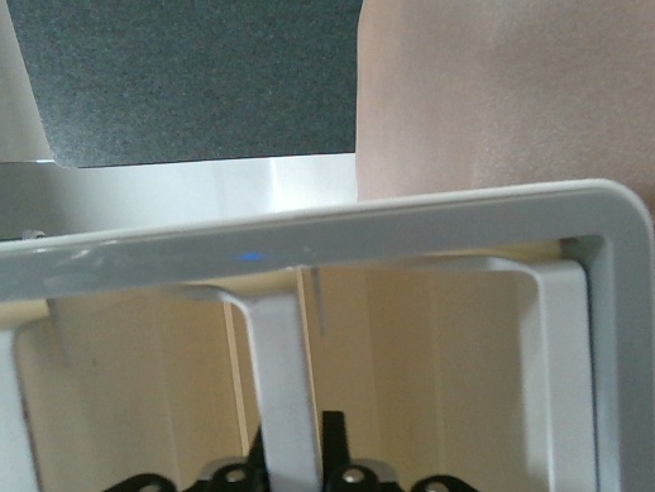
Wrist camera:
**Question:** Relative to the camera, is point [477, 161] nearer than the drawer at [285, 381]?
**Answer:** no

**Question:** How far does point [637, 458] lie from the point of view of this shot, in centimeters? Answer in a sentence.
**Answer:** Along the camera's viewing axis, point [637, 458] is 11.7 cm out.

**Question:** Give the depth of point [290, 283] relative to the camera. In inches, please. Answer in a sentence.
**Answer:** Relative to the camera, point [290, 283] sits at a depth of 4.4 in.

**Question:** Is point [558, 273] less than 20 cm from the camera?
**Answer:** yes

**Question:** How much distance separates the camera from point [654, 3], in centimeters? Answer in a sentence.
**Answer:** The camera sees point [654, 3] at a depth of 12.1 cm.

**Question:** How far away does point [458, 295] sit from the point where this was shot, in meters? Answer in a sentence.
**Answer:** The camera is separated from point [458, 295] by 0.214 m.

